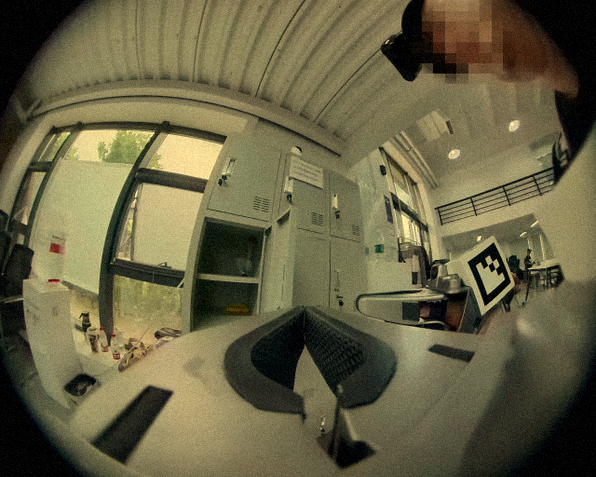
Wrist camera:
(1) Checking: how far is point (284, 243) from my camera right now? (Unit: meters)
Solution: 0.364
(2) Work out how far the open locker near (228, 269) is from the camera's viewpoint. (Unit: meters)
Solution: 0.730
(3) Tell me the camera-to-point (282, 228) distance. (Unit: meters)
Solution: 0.423
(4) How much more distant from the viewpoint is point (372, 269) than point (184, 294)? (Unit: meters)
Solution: 0.423
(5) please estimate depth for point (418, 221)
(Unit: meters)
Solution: 3.387
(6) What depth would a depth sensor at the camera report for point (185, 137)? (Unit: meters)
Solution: 1.075
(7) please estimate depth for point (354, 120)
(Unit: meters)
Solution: 1.263
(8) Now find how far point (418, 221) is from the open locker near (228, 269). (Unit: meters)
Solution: 4.759
